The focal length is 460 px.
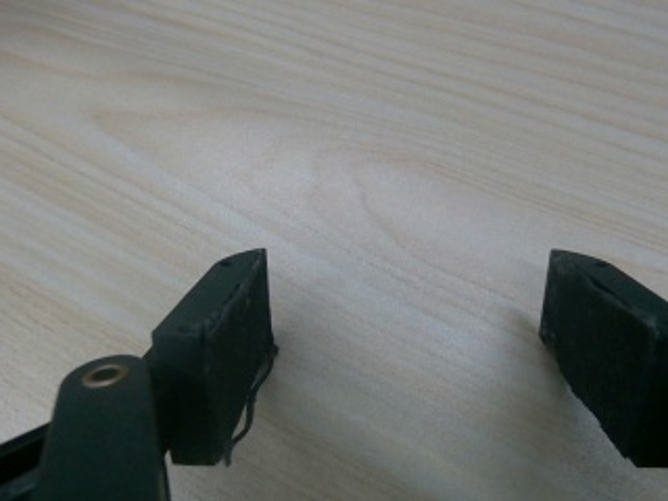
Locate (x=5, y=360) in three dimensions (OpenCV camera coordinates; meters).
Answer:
(-0.076, 0.026, 0.111)

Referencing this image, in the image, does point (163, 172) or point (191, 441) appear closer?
point (191, 441)

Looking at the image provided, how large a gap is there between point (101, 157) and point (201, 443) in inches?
4.22

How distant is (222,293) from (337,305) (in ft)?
0.138

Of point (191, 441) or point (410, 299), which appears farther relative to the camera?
point (410, 299)

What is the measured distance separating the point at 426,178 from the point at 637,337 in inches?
3.05

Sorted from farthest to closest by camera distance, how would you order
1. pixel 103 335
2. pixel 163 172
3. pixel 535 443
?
1. pixel 163 172
2. pixel 103 335
3. pixel 535 443

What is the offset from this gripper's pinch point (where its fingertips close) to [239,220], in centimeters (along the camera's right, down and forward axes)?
(-4.3, -1.5, 1.5)

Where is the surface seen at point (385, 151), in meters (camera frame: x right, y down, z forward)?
(0.016, -0.030, 0.136)

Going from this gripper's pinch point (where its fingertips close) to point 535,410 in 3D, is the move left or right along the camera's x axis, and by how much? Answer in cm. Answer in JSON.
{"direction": "right", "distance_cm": 2.7}

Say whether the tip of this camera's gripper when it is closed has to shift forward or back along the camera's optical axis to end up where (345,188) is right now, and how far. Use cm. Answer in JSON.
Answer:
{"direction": "forward", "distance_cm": 1.8}

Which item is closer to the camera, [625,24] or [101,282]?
[101,282]

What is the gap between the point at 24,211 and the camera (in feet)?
0.437

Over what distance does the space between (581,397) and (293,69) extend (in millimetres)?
133

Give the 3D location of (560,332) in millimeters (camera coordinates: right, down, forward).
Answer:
(43, 16, 83)

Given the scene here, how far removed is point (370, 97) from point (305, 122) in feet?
0.077

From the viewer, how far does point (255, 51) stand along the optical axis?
0.538 ft

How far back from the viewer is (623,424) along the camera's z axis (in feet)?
0.213

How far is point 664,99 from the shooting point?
139 mm

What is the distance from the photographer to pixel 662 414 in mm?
61

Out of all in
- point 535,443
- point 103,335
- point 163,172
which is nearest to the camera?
point 535,443

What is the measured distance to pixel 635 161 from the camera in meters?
0.127

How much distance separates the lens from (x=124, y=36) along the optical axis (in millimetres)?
173

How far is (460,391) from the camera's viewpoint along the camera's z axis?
0.324 ft

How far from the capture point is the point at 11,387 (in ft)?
0.352

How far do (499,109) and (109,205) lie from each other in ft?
0.397

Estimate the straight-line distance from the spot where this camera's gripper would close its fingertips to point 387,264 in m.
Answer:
0.007
